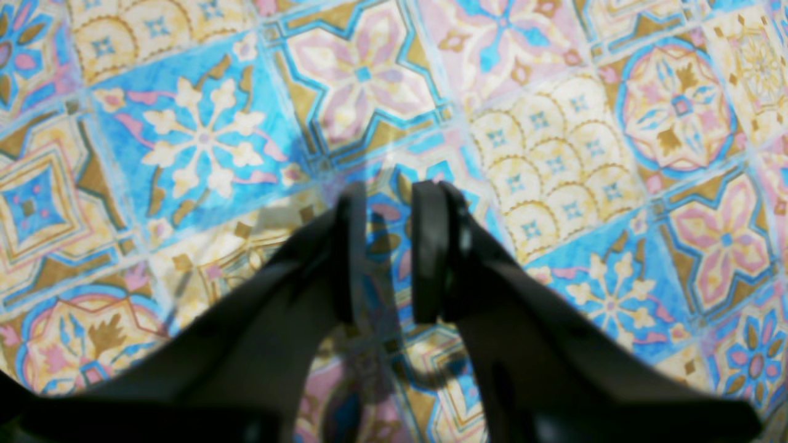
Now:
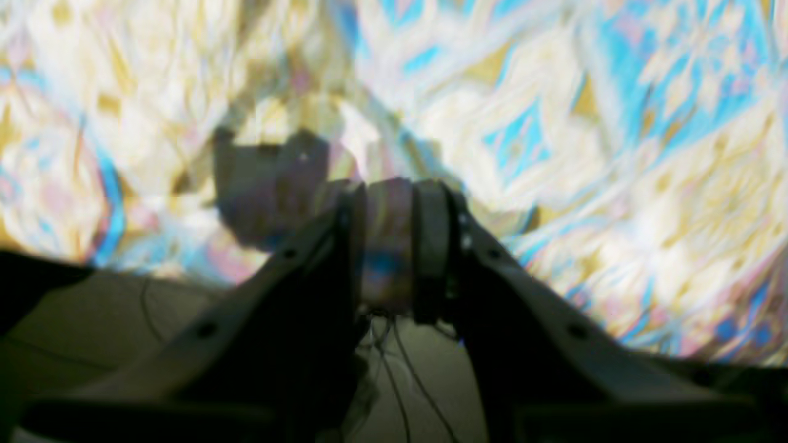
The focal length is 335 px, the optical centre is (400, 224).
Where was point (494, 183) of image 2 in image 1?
[458, 407]
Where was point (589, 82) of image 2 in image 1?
hidden
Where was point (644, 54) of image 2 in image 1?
hidden
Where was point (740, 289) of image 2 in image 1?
out of view
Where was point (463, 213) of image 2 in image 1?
on the gripper
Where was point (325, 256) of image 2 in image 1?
on the gripper
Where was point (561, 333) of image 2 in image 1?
on the gripper
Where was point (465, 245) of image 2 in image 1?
on the gripper
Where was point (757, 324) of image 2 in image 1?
out of view
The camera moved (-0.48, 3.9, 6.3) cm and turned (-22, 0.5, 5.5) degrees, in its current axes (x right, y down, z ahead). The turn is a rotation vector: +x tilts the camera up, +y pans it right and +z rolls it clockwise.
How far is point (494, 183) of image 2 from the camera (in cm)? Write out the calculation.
In image 1: (458, 407)
Lens distortion: small
Corrected for the turn = (458, 407) rotated by (22, -0.5, -5.5) degrees = (458, 258)
Shift in y = 258 - 183 = 75 px
Pixels from centre = 258 - 224 = 34 px
Depth = (focal length × move down - pixels from centre × move ahead) / shift = (335 × 3.9 - 34 × 6.3) / 75 = (1306.5 - 214.2) / 75 = 1092.3 / 75 = 14.6 cm
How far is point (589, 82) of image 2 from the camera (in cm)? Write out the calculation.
In image 1: hidden, so can't triangulate
Depth by eye ≈ 13.8 cm
